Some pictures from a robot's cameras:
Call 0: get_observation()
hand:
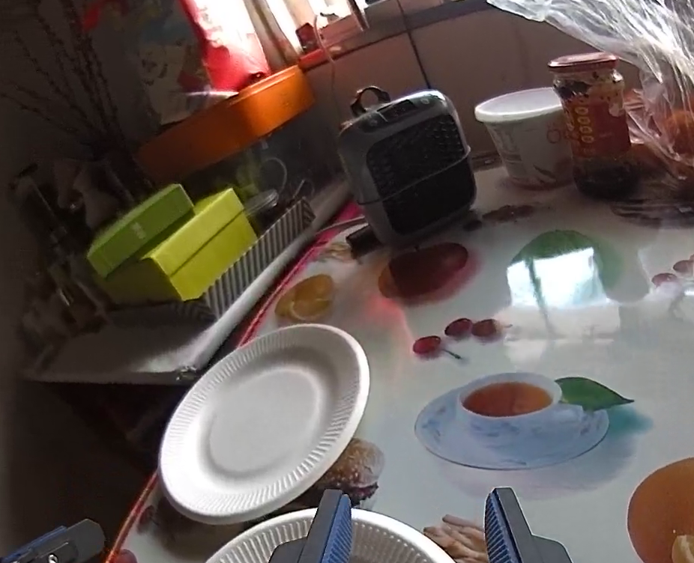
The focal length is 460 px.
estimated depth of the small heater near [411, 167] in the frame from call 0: 40.6cm.
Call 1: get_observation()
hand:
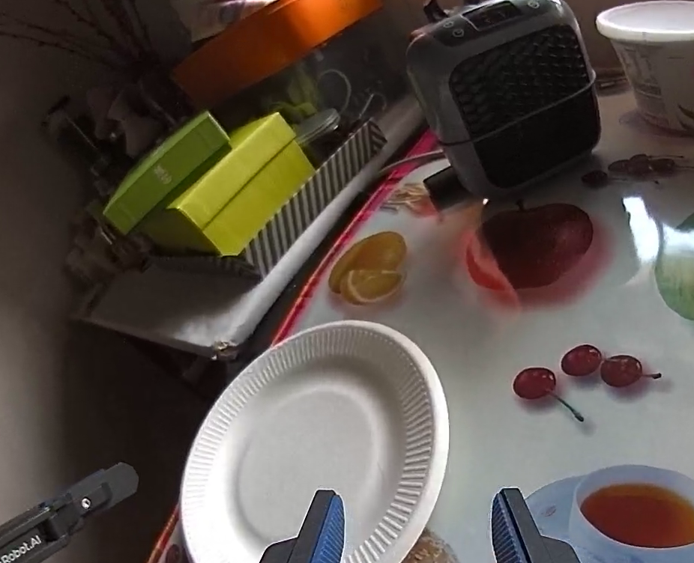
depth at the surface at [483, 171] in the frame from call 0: 54.7cm.
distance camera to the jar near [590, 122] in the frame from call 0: 35.0cm.
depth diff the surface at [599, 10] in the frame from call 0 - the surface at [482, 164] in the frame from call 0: -21.1cm.
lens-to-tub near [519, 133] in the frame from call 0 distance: 42.1cm.
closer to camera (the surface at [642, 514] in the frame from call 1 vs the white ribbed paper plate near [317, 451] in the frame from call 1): The surface at [642, 514] in the frame from call 1.
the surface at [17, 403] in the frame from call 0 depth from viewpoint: 85.0cm.
